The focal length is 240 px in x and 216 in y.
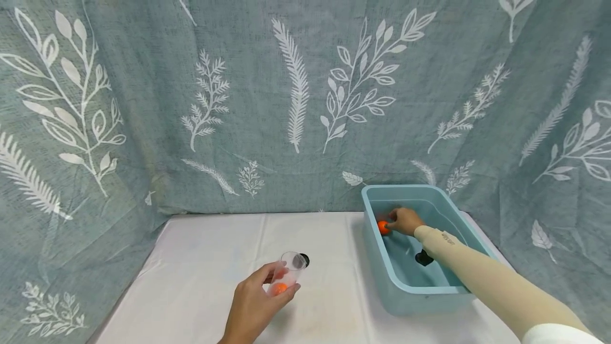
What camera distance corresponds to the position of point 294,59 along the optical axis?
48.3 centimetres

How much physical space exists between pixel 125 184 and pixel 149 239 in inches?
8.56

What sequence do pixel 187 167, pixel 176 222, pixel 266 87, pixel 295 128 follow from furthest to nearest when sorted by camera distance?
pixel 176 222
pixel 187 167
pixel 295 128
pixel 266 87

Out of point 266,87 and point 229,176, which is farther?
point 229,176

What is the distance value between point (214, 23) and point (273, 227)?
57.4 centimetres

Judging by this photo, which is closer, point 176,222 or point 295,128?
point 295,128

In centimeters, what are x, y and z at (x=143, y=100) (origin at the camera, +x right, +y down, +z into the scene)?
(-38.3, -17.4, 52.5)

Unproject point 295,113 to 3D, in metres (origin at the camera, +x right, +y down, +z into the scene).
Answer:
(-0.047, -0.150, 0.553)

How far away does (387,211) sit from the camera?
70.8 cm

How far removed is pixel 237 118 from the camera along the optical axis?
55.7cm

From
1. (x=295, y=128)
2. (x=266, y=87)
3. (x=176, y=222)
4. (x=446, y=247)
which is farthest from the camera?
(x=176, y=222)

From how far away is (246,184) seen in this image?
684mm

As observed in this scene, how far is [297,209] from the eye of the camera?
0.780m

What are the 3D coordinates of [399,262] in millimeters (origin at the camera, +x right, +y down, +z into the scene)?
(233, 282, 658)

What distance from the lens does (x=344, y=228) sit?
74.3 cm

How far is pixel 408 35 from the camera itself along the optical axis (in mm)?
473

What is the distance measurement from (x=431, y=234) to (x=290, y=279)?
0.310 metres

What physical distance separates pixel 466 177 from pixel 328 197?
0.434m

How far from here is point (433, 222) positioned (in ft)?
2.194

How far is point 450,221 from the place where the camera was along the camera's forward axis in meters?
0.600

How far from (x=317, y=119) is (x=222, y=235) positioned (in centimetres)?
45.7

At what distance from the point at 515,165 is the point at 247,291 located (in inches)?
29.21

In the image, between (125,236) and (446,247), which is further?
(125,236)
